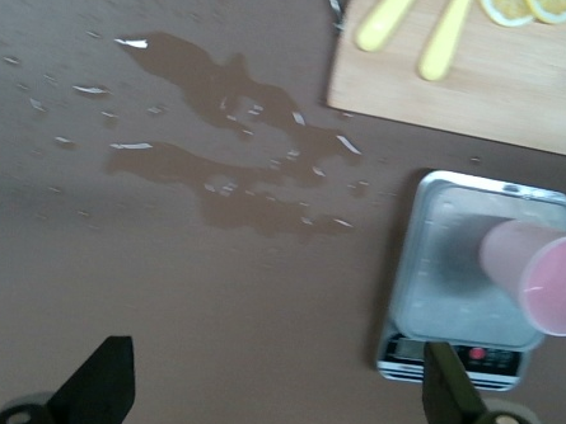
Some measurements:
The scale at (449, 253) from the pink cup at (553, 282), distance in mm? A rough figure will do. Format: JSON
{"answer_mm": 91}

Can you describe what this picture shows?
A brown surface with spilled liquid, a digital scale with a pink cup lying on it, and a wooden board holding yellow-handled utensils and lemon slices, with dark gripper fingers at the bottom edge.

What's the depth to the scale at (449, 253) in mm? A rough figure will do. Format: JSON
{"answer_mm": 420}

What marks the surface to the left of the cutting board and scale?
It is marked by irregular puddles and scattered droplets of liquid.

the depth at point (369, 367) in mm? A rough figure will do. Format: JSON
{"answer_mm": 489}

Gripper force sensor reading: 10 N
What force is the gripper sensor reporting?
10 N

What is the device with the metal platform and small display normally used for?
Weighing things

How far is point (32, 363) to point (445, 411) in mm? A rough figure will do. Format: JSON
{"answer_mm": 443}

